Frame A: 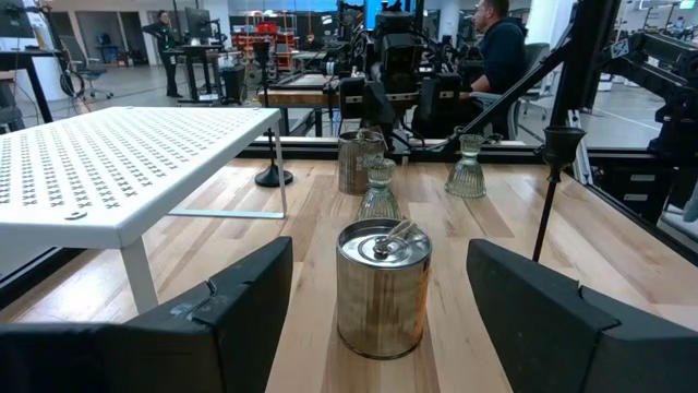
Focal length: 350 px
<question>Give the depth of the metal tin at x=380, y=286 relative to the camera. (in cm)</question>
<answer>Roughly 26.1 cm.</answer>
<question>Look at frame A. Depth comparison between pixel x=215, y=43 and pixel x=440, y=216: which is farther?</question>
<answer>Pixel x=215, y=43.</answer>
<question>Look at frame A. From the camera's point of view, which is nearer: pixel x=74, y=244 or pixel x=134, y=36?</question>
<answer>Pixel x=74, y=244.</answer>
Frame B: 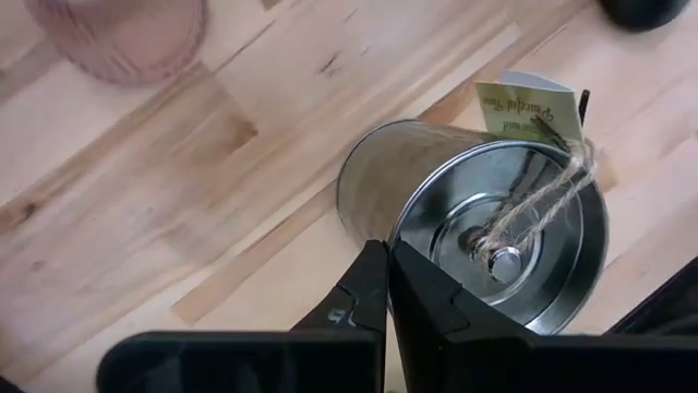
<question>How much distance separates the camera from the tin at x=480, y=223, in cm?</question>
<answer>Roughly 11.5 cm.</answer>
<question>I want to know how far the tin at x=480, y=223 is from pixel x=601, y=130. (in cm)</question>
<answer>Roughly 18.3 cm.</answer>
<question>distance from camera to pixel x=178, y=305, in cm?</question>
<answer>Roughly 19.8 cm.</answer>
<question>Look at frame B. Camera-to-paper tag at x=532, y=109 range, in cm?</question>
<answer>Roughly 11.9 cm.</answer>
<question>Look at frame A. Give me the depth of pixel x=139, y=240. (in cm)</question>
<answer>Roughly 19.1 cm.</answer>
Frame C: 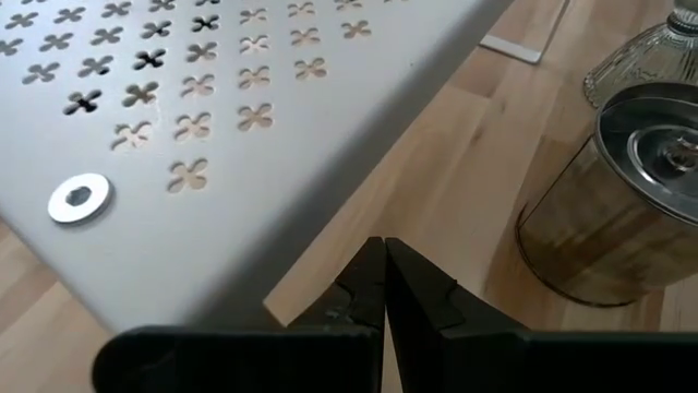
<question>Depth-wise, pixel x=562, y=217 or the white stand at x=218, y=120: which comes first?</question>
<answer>The white stand at x=218, y=120.</answer>
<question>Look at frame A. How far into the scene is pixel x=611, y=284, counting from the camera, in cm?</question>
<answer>Roughly 35.3 cm.</answer>
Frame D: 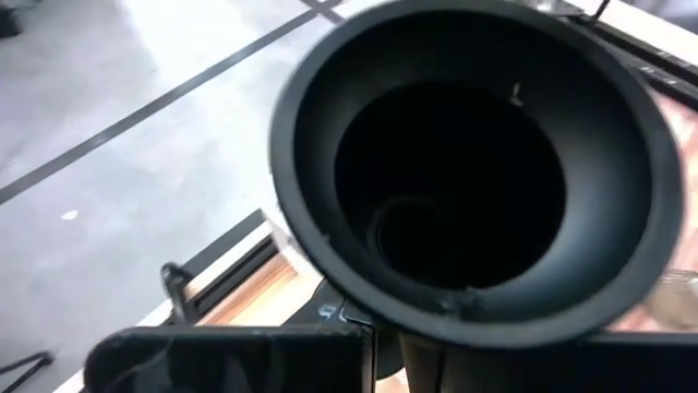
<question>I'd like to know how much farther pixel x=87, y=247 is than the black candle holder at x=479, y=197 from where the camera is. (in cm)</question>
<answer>Roughly 126.7 cm.</answer>
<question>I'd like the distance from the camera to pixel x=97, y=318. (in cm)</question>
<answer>Roughly 123.7 cm.</answer>
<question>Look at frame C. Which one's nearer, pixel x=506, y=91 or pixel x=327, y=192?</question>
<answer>Pixel x=327, y=192.</answer>
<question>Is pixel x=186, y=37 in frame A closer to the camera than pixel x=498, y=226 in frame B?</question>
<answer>No.</answer>
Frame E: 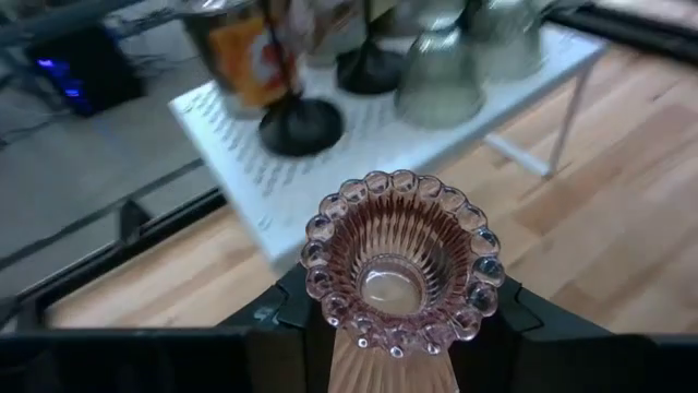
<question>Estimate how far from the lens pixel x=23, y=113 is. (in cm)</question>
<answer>Roughly 257.7 cm.</answer>
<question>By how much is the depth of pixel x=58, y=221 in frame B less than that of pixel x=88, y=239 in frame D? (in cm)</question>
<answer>120.9 cm.</answer>
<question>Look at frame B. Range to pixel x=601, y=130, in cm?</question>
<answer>Roughly 23.5 cm.</answer>
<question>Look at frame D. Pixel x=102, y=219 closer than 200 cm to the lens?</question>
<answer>Yes.</answer>
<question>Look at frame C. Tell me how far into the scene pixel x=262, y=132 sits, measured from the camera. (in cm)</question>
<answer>Roughly 7.5 cm.</answer>
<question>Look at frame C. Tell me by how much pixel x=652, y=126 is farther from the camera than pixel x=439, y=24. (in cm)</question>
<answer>Roughly 6.2 cm.</answer>
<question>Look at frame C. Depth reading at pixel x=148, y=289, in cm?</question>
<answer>Roughly 6.0 cm.</answer>
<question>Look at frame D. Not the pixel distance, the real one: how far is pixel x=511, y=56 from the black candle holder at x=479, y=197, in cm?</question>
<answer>Roughly 4.0 cm.</answer>
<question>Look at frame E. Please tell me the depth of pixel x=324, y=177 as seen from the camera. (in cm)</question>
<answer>Roughly 24.3 cm.</answer>
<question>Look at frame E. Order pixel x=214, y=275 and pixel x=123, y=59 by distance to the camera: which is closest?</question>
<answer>Pixel x=214, y=275.</answer>
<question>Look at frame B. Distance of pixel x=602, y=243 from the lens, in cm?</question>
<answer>Roughly 12.4 cm.</answer>
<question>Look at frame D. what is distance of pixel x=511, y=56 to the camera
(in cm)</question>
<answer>Roughly 7.0 cm.</answer>
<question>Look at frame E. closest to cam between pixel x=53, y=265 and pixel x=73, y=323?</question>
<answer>Pixel x=73, y=323.</answer>
